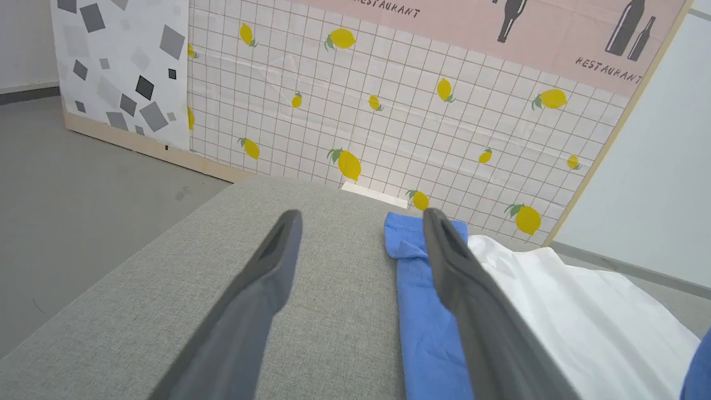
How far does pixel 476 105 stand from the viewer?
856mm

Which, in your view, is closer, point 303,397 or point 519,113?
point 303,397

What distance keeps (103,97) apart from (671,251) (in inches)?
85.06

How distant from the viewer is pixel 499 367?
2.59 inches

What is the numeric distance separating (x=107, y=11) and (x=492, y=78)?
119.2 cm

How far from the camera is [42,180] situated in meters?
0.903

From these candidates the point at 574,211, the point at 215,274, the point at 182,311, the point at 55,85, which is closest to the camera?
the point at 182,311

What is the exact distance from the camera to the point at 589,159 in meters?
0.857

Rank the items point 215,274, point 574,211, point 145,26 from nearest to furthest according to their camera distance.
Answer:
point 215,274 < point 145,26 < point 574,211

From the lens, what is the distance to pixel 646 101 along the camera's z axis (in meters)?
0.925

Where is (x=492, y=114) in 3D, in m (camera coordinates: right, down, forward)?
(0.382, -0.240, 0.859)

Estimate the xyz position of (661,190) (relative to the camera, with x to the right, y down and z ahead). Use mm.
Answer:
(1051, -34, 1025)

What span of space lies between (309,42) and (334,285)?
0.778m

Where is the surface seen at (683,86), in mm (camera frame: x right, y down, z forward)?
(994, -344, 889)

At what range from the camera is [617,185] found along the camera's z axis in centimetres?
104.6

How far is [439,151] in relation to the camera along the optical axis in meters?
0.929

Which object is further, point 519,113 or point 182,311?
point 519,113

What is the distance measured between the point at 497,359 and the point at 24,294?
90.2 cm

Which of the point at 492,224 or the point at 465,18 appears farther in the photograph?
the point at 492,224

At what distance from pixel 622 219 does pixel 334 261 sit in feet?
4.078

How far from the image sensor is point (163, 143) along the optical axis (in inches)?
43.27

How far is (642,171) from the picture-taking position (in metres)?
1.013

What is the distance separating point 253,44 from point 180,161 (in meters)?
0.526
